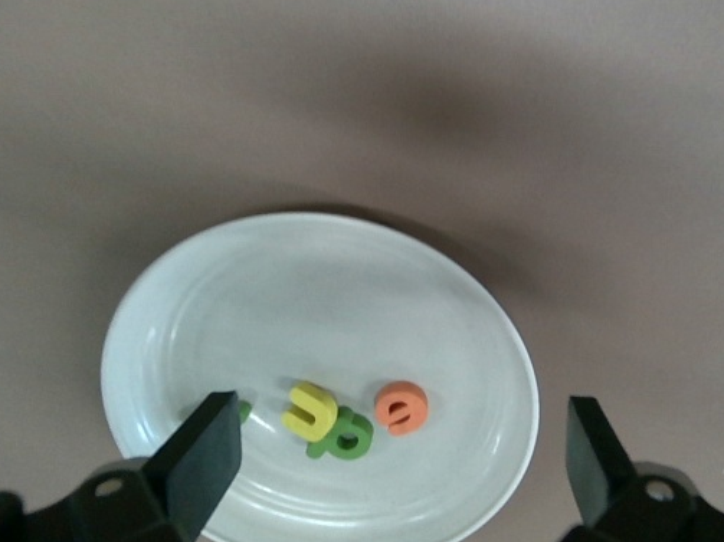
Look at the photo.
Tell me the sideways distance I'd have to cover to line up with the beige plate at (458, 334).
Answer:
right: 18 millimetres
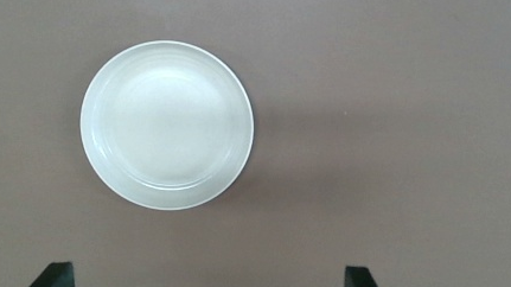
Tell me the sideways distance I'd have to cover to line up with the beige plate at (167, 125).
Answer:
left: 76 millimetres
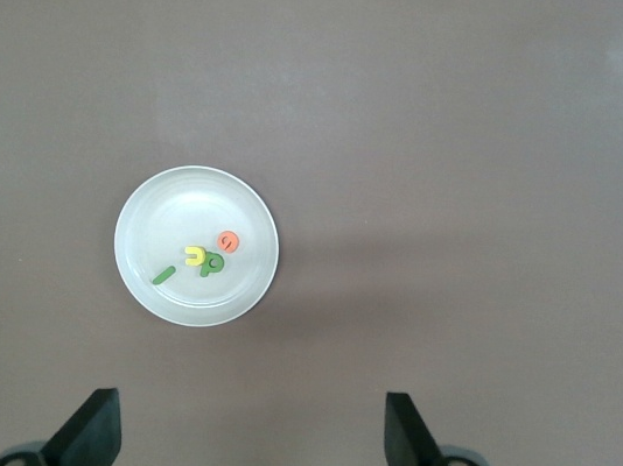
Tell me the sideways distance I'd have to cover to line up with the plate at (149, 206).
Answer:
left: 153 millimetres
